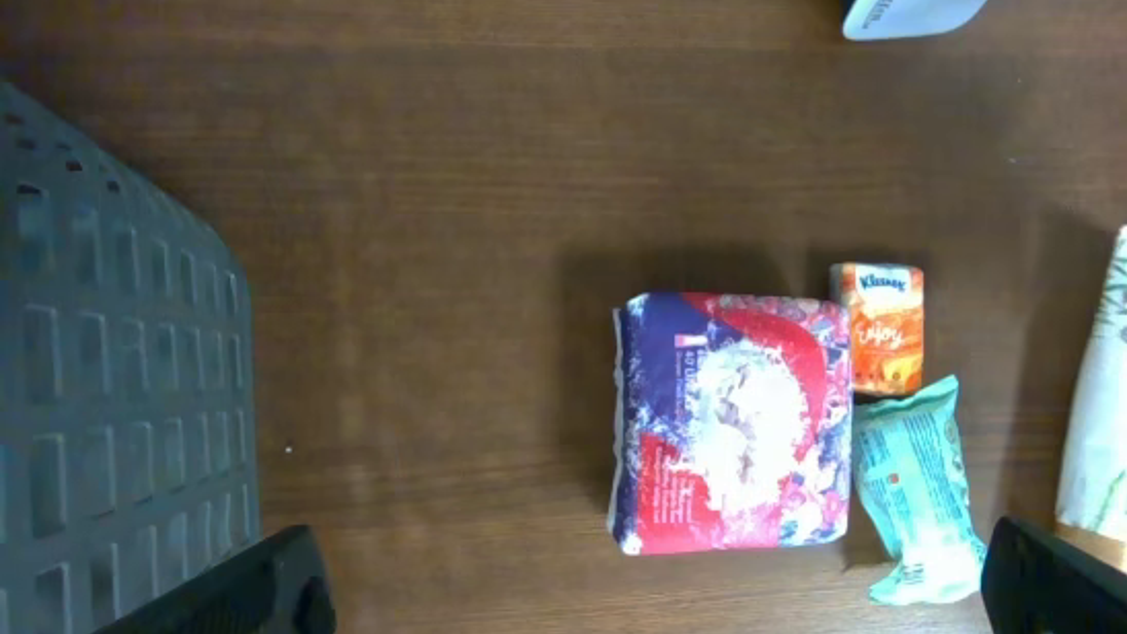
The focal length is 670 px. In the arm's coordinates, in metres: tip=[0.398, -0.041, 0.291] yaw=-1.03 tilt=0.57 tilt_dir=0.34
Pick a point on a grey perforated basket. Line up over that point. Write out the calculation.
Grey perforated basket: at (130, 505)
Spot straight below the gripper: (593, 433)
Error right in the picture ≈ -0.167 m
Error up in the picture ≈ -0.018 m
Picture right, in the arm's axes = (cos(yaw), sin(yaw)) = (cos(-1.03), sin(-1.03)) = (0.515, -0.857)
Picture up, in the arm's axes = (-sin(yaw), cos(yaw)) = (0.857, 0.515)
Move = error right × picture right + error up × picture up = -0.167 × (0.515, -0.857) + (-0.018) × (0.857, 0.515) = (-0.101, 0.134) m
Target = tip + move = (0.398, -0.041) + (-0.101, 0.134) = (0.297, 0.093) m
Length of the move = √((-0.101)² + 0.134²) = 0.168 m
Lined up already (within 0.02 m)? 0.168 ≥ 0.02, so no
